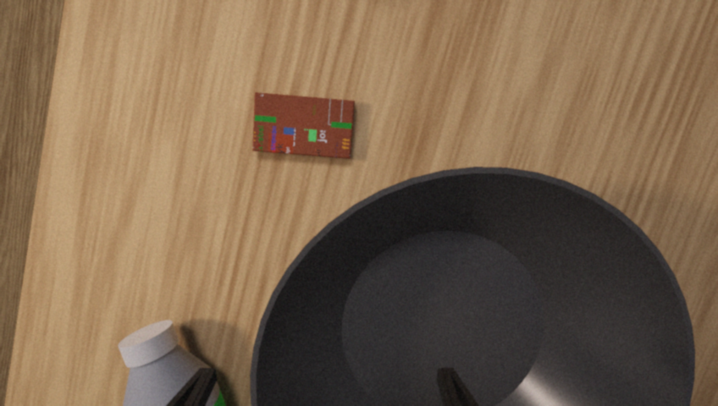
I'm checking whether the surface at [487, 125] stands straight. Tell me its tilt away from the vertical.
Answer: 90°
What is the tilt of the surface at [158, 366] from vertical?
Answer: 46°
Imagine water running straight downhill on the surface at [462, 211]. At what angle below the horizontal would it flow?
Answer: 53°
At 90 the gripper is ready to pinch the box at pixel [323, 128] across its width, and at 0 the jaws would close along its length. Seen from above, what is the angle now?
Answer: 4°
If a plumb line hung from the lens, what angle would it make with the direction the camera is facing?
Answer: 8°
